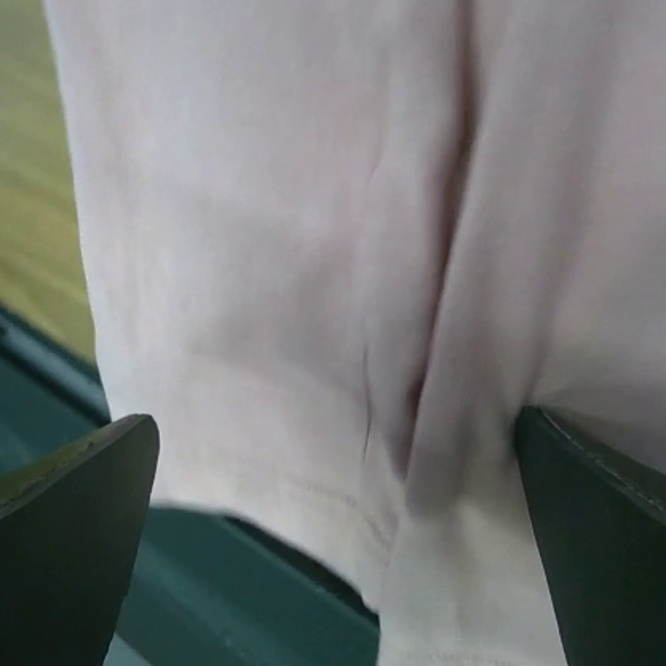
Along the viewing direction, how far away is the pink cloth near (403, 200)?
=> approx. 14.0 centimetres
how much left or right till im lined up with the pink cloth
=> right: 1.5 centimetres
